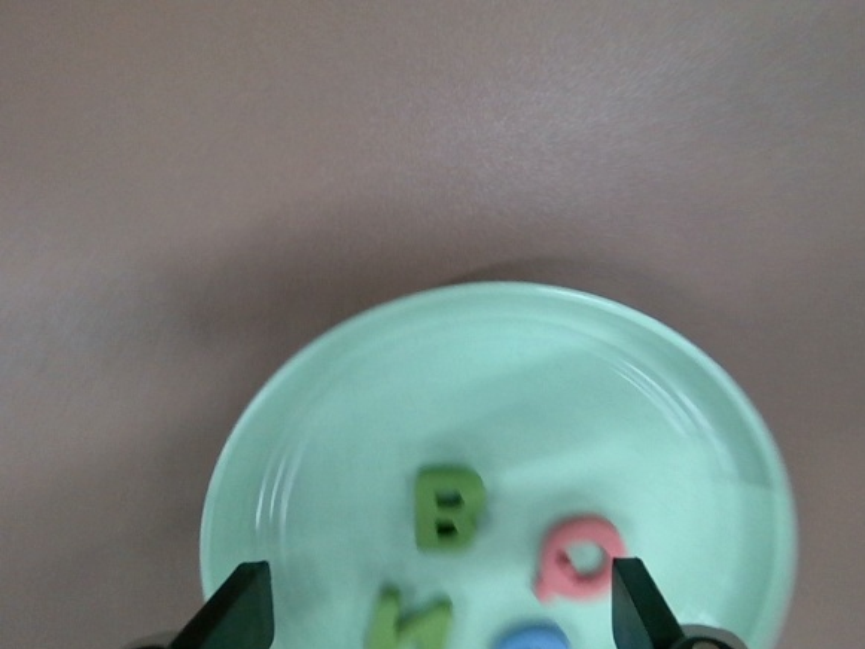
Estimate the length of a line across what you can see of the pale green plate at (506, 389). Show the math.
True size ≈ 18.9 cm
Opposite edges: (206, 498), (792, 498)
Size in pixels = 792 - 206 = 586 px
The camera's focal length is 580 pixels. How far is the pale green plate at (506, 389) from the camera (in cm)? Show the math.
Depth = focal length * true size / size in pixels = 580 * 18.9 / 586 = 18.7 cm
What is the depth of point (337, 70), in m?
0.178
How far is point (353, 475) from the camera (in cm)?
20.7
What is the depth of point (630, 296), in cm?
19.8
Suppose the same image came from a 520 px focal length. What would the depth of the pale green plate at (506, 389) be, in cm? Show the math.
Depth = focal length * true size / size in pixels = 520 * 18.9 / 586 = 16.8 cm
